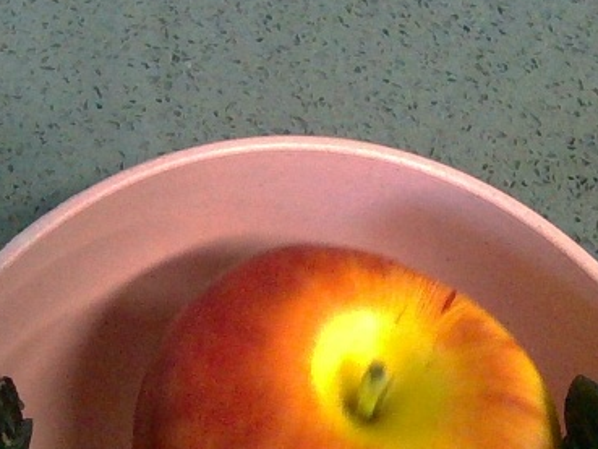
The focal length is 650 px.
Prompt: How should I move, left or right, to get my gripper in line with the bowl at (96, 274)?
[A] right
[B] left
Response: [B]

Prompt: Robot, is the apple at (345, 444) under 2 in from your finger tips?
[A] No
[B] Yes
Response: [B]

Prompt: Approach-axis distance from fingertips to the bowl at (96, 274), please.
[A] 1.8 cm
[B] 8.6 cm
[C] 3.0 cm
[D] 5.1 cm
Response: [C]

